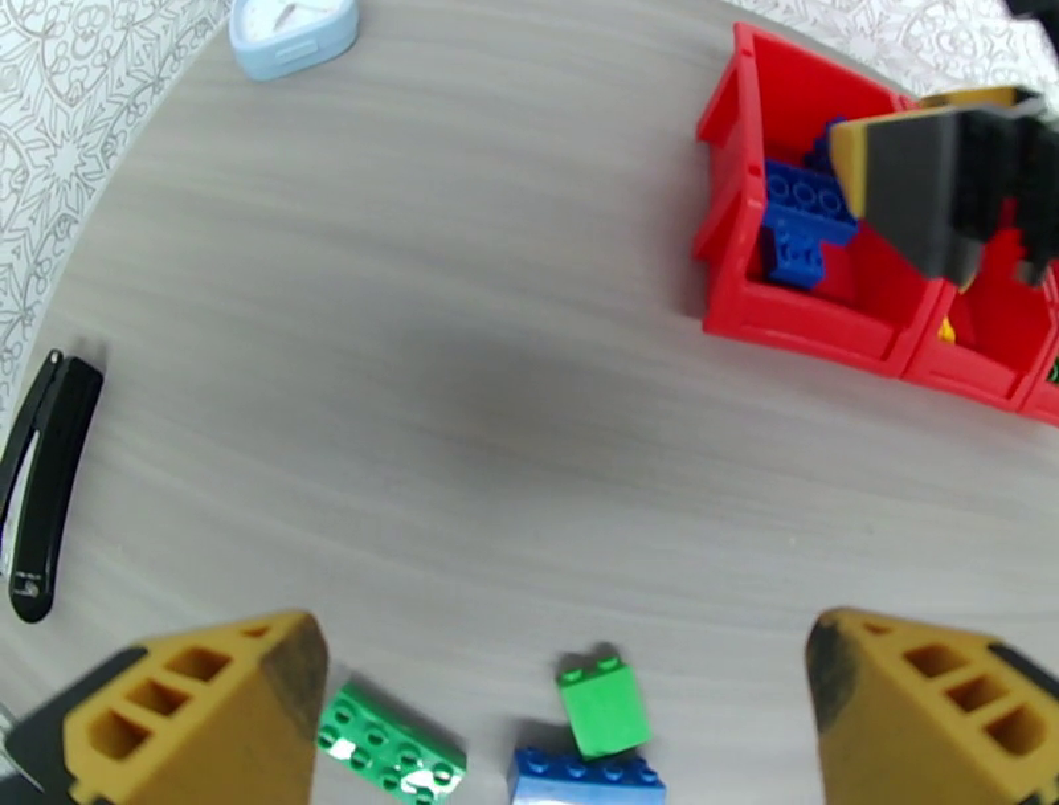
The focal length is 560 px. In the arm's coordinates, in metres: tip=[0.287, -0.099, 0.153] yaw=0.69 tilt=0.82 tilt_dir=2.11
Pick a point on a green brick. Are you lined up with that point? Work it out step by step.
Green brick: at (601, 697)
Going straight down, the gripper lands at: (502, 606)
Error right in the image ≈ 0.040 m
Error up in the image ≈ -0.041 m
Image right, in the arm's axes = (cos(yaw), sin(yaw)) = (cos(0.69), sin(0.69)) = (0.771, 0.637)
Image up, in the arm's axes = (-sin(yaw), cos(yaw)) = (-0.637, 0.771)
Move = error right * image right + error up * image up = 0.040 * (0.771, 0.637) + (-0.041) * (-0.637, 0.771) = (0.057, -0.006) m
New position = tip + move = (0.287, -0.099) + (0.057, -0.006) = (0.344, -0.105) m
Distance to move = sqrt(0.057^2 + (-0.006)^2) = 0.057 m
Lined up (within 0.02 m)? 0.057 >= 0.02, so no
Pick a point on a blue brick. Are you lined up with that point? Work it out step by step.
Blue brick: at (806, 203)
Going straight down, the gripper lands at: (502, 606)
Error right in the image ≈ 0.149 m
Error up in the image ≈ 0.191 m
Image right, in the arm's axes = (cos(yaw), sin(yaw)) = (cos(0.69), sin(0.69)) = (0.771, 0.637)
Image up, in the arm's axes = (-sin(yaw), cos(yaw)) = (-0.637, 0.771)
Move = error right * image right + error up * image up = 0.149 * (0.771, 0.637) + 0.191 * (-0.637, 0.771) = (-0.007, 0.242) m
New position = tip + move = (0.287, -0.099) + (-0.007, 0.242) = (0.280, 0.143) m
Distance to move = sqrt((-0.007)^2 + 0.242^2) = 0.242 m
Lined up (within 0.02 m)? 0.242 >= 0.02, so no
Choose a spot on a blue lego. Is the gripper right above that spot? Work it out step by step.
Blue lego: at (792, 258)
Going straight down, the gripper lands at: (502, 606)
Error right in the image ≈ 0.147 m
Error up in the image ≈ 0.168 m
Image right, in the arm's axes = (cos(yaw), sin(yaw)) = (cos(0.69), sin(0.69)) = (0.771, 0.637)
Image up, in the arm's axes = (-sin(yaw), cos(yaw)) = (-0.637, 0.771)
Move = error right * image right + error up * image up = 0.147 * (0.771, 0.637) + 0.168 * (-0.637, 0.771) = (0.006, 0.223) m
New position = tip + move = (0.287, -0.099) + (0.006, 0.223) = (0.293, 0.124) m
Distance to move = sqrt(0.006^2 + 0.223^2) = 0.223 m
Lined up (within 0.02 m)? 0.223 >= 0.02, so no
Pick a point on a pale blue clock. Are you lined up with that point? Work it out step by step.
Pale blue clock: at (281, 37)
Going straight down, the gripper lands at: (502, 606)
Error right in the image ≈ -0.159 m
Error up in the image ≈ 0.310 m
Image right, in the arm's axes = (cos(yaw), sin(yaw)) = (cos(0.69), sin(0.69)) = (0.771, 0.637)
Image up, in the arm's axes = (-sin(yaw), cos(yaw)) = (-0.637, 0.771)
Move = error right * image right + error up * image up = -0.159 * (0.771, 0.637) + 0.310 * (-0.637, 0.771) = (-0.320, 0.138) m
New position = tip + move = (0.287, -0.099) + (-0.320, 0.138) = (-0.033, 0.039) m
Distance to move = sqrt((-0.320)^2 + 0.138^2) = 0.348 m
Lined up (within 0.02 m)? 0.348 >= 0.02, so no
